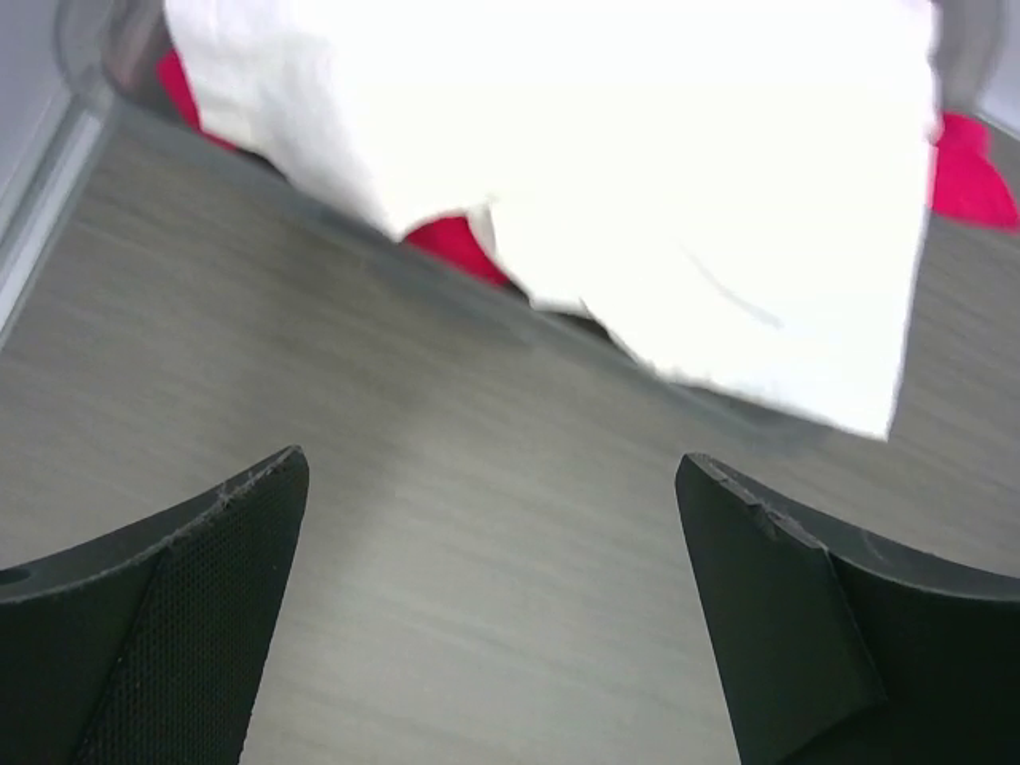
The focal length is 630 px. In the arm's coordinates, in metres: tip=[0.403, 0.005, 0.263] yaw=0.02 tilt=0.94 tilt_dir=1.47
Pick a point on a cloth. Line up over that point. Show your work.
Cloth: pixel (698, 179)
Where the gripper would land: (438, 437)
Offset right in the picture ≈ 0.124 m
Offset up in the picture ≈ 0.131 m
Picture right, in the arm's axes = (cos(yaw), sin(yaw)) = (cos(0.02), sin(0.02)) = (1.000, 0.020)
Picture up, in the arm's axes = (-sin(yaw), cos(yaw)) = (-0.020, 1.000)
Move = offset right × picture right + offset up × picture up = 0.124 × (1.000, 0.020) + 0.131 × (-0.020, 1.000) = (0.121, 0.133) m
New position = tip + move = (0.403, 0.005) + (0.121, 0.133) = (0.524, 0.138) m
Distance to move = √(0.121² + 0.133²) = 0.180 m
Already lined up (within 0.02 m)? 0.180 ≥ 0.02, so no
